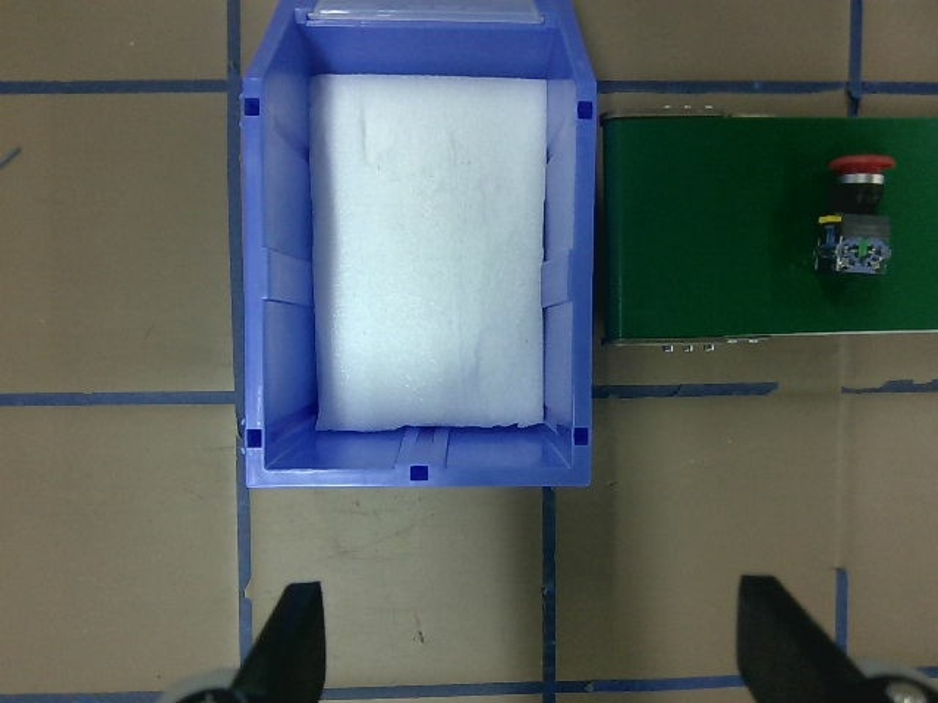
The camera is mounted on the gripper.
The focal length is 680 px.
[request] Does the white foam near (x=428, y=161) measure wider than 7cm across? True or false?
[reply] true
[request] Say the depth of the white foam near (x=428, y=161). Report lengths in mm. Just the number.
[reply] 495
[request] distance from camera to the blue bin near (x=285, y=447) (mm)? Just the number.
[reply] 429
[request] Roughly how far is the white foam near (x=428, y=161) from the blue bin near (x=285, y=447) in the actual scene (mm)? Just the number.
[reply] 227
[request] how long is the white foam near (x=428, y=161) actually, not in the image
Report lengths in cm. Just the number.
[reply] 25.4
